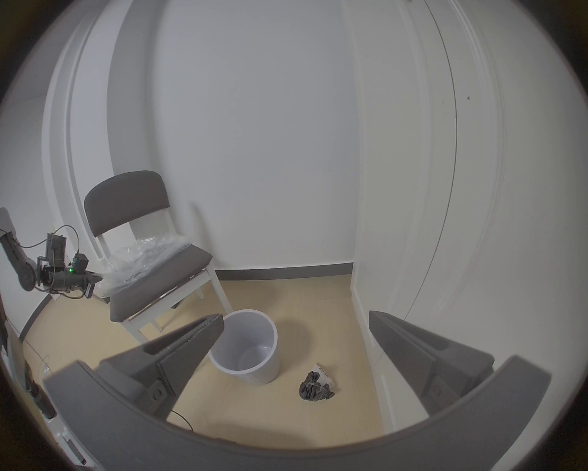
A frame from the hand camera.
Let me know the depth of the spot at pixel (x=239, y=129). Measure in centimeters.

approximately 63.2 centimeters

Give the 3D distance separating the spot at pixel (x=360, y=199) and the spot at pixel (x=177, y=251). Measure in centimeters.

approximately 71.6 centimeters

The spot at pixel (x=168, y=220) vs the spot at pixel (x=360, y=199): how much deeper into the scene is the first? Measure in centimeters.

approximately 11.2 centimeters

What's the as-the-crow-flies distance from the spot at pixel (x=280, y=181) to the spot at pixel (x=239, y=129)? Measure in centimeters.

approximately 31.8 centimeters

What is the depth value of the spot at pixel (x=177, y=251)? Measure in centimeters.

approximately 52.2 centimeters

